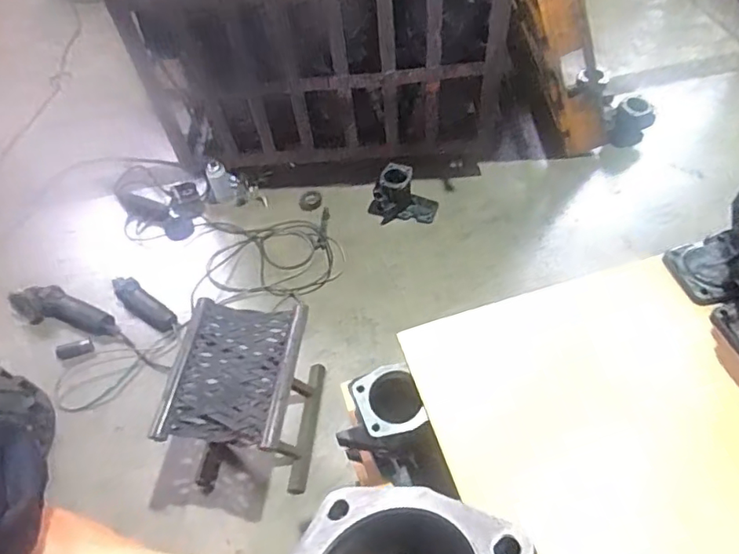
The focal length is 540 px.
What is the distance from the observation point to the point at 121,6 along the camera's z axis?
144.1 centimetres

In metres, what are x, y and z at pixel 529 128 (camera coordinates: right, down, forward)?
(0.514, -0.479, 1.754)

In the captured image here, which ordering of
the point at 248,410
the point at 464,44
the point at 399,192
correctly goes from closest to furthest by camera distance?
the point at 248,410
the point at 464,44
the point at 399,192

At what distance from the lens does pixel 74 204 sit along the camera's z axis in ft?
5.914

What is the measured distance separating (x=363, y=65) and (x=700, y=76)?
4.413 ft

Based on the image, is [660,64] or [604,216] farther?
[660,64]

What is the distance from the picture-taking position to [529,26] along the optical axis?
57.60 inches

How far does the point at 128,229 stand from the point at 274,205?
45.6 centimetres

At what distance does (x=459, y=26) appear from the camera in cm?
140.4

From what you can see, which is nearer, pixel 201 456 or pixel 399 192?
pixel 201 456

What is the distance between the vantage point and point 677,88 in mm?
1954

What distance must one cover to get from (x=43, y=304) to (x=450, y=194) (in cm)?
124.2

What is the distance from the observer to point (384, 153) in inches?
66.97

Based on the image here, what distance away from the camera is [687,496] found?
2.227 ft

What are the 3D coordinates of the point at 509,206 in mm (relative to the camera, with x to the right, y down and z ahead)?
(438, -219, 1702)

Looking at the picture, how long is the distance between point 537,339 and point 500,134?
3.790 feet

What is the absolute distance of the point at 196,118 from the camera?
5.686ft

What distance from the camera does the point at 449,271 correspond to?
5.184 feet

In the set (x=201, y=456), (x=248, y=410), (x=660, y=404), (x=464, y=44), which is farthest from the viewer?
(x=464, y=44)

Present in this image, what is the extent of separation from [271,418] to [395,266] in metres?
0.695

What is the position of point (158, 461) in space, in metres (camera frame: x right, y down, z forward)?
(-0.497, 0.433, 1.280)

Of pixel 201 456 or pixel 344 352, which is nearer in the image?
pixel 201 456

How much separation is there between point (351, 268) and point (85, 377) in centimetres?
77.7
